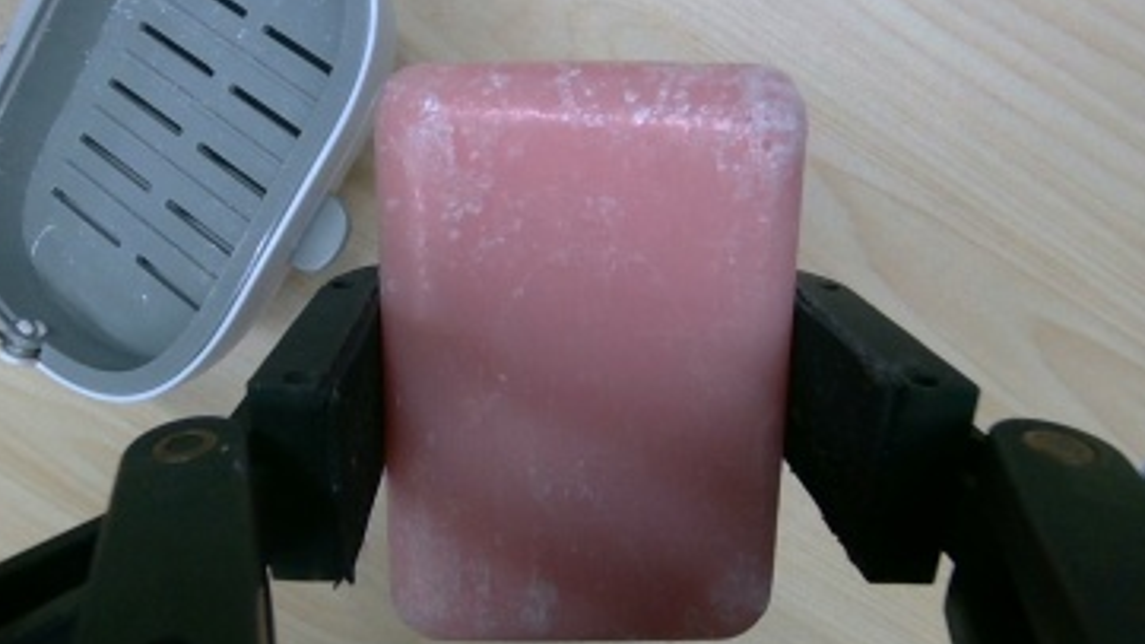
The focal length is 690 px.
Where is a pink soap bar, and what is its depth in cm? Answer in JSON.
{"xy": [591, 182], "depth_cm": 7.8}
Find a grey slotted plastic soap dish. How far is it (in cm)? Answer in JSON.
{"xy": [172, 128], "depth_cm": 16.8}
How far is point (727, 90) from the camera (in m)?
0.078
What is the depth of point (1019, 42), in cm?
19.6
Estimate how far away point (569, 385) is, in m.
0.083
